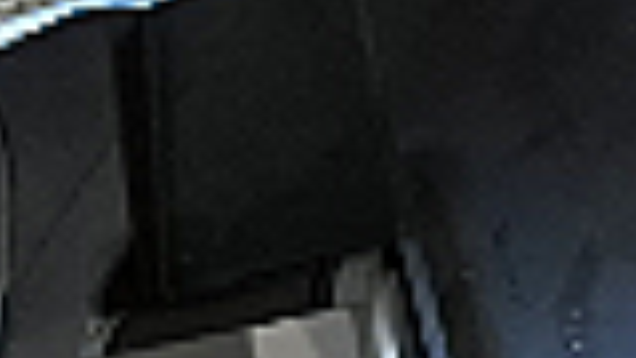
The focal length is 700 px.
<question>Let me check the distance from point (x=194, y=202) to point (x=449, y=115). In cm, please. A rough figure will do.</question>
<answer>Roughly 19 cm.</answer>
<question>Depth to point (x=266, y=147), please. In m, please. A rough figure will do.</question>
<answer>Roughly 0.50 m.</answer>
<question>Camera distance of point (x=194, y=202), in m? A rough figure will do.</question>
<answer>Roughly 0.50 m.</answer>
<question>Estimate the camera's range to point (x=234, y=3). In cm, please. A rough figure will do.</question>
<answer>Roughly 55 cm.</answer>
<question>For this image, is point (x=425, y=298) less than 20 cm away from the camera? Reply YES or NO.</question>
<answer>NO.</answer>
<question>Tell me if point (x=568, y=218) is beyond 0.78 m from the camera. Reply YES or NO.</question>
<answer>NO.</answer>
